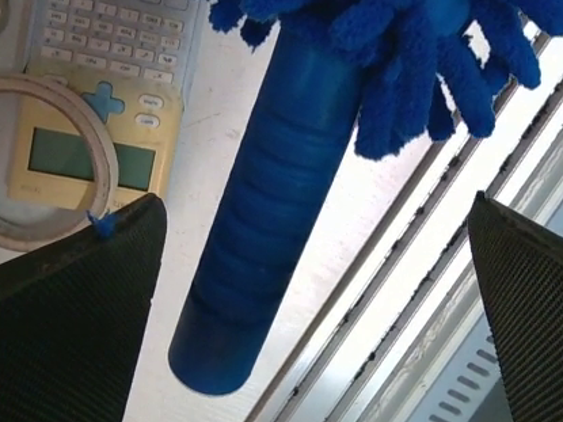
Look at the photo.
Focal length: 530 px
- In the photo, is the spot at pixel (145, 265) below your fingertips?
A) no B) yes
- B
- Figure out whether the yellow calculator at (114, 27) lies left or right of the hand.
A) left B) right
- A
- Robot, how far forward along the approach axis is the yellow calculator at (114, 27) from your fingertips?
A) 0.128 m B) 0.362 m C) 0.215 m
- A
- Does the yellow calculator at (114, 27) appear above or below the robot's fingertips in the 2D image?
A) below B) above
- B
